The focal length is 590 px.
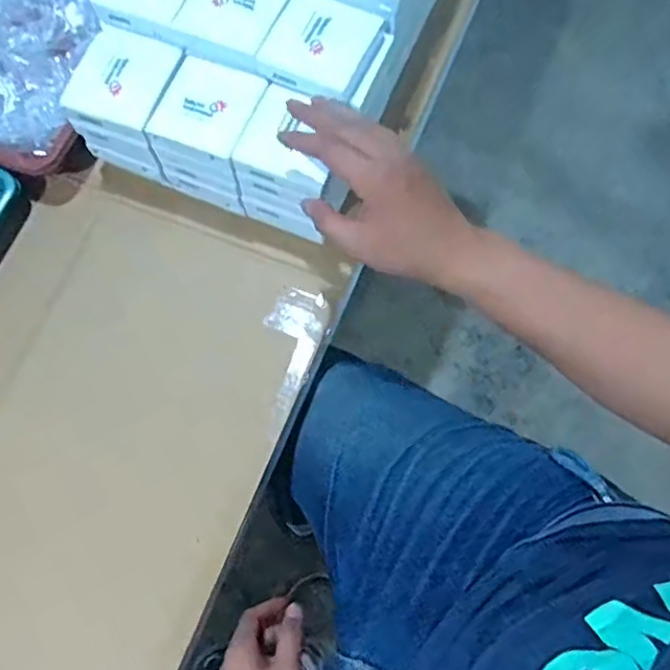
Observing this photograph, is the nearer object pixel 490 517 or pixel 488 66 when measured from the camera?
pixel 490 517

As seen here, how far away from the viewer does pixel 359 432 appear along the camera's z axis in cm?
54.7

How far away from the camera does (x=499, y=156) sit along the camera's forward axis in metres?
1.534

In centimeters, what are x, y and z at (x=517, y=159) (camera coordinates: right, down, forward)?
(46.7, -44.8, 153.4)

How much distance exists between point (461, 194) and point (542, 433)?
654mm

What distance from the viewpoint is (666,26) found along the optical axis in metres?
1.719

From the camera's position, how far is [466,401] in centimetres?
132.0

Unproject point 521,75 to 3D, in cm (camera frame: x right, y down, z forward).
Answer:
(50.8, -70.5, 163.8)

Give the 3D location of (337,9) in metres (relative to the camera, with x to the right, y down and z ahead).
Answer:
(0.002, -0.285, 0.525)

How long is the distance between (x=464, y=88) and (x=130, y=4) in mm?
1349

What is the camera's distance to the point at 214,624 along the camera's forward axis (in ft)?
1.667

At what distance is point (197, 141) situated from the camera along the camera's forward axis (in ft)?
1.705

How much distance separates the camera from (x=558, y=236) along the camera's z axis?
60.47 inches

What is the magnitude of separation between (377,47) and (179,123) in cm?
19.0

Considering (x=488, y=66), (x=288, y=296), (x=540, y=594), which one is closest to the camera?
(x=540, y=594)

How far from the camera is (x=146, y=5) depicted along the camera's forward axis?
0.544 m

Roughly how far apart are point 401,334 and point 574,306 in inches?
35.90

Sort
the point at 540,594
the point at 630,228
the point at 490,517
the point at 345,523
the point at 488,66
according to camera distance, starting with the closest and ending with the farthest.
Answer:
1. the point at 540,594
2. the point at 490,517
3. the point at 345,523
4. the point at 630,228
5. the point at 488,66

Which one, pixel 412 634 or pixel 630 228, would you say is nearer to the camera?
pixel 412 634

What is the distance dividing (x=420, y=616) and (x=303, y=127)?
0.389 meters

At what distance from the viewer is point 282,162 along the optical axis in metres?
0.511

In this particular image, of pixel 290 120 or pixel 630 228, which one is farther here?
pixel 630 228

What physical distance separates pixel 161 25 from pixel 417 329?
35.10 inches
